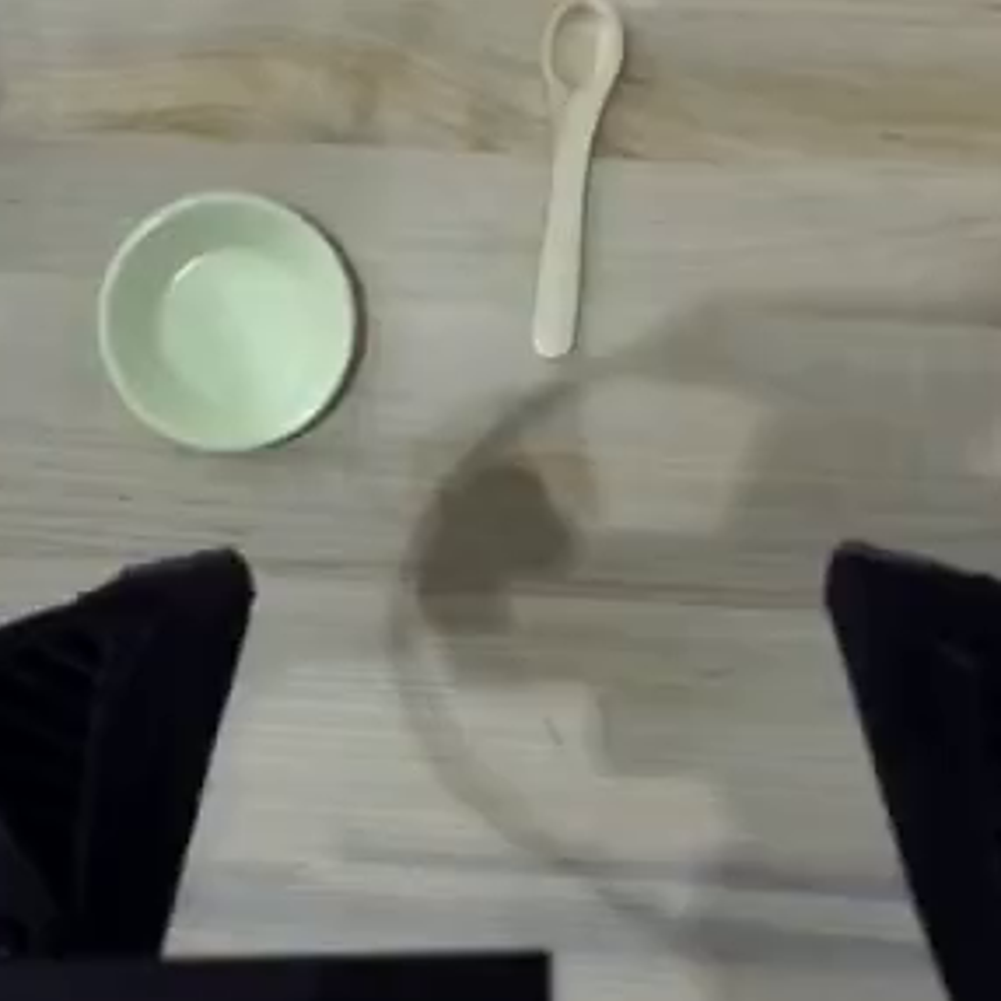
**Tell me the distance from the viewpoint to the spoon at (575,82).
a) 7.3 in
b) 15.4 in**
b) 15.4 in

**Please work out how wide the green plate is.
a) 14.1 in
b) 3.1 in
c) 1.5 in
d) 6.6 in**
b) 3.1 in

**I want to know how far the green plate is from the camera.
a) 31.7 in
b) 15.7 in
c) 63.9 in
d) 7.8 in**
b) 15.7 in

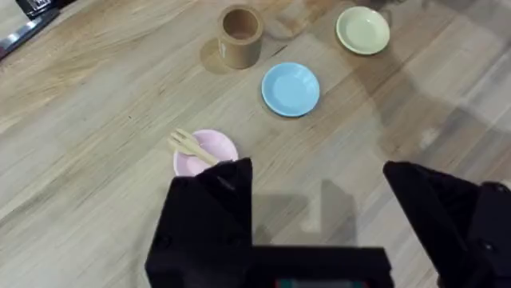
**Tell me the distance from the viewpoint to the blue plate at (290,81).
a) 11.0 in
b) 15.8 in
c) 7.6 in
d) 5.3 in**
b) 15.8 in

**Please work out how wide the blue plate at (290,81) is.
a) 1.4 in
b) 3.0 in
c) 2.0 in**
b) 3.0 in

**I want to know how far the pink plate at (215,142) is from the camera.
a) 25.7 in
b) 45.4 in
c) 14.5 in**
c) 14.5 in

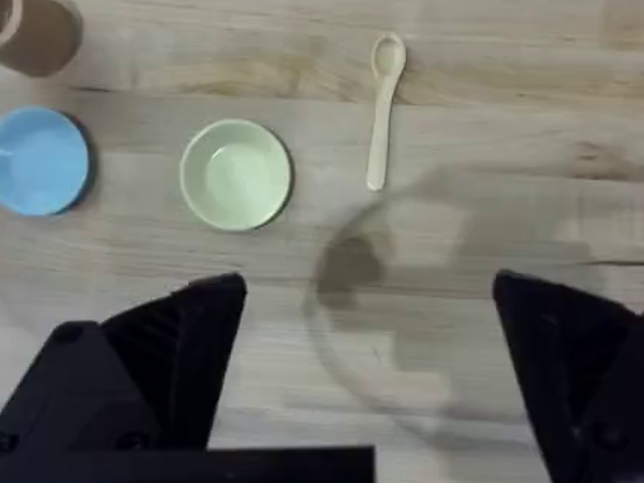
**Tell me the distance from the viewpoint to the brown container.
a) 1.8 in
b) 3.5 in
c) 6.9 in
d) 13.8 in**
d) 13.8 in

**I want to know how far the spoon is from the camera.
a) 8.3 in
b) 4.5 in
c) 15.4 in
d) 28.5 in**
c) 15.4 in

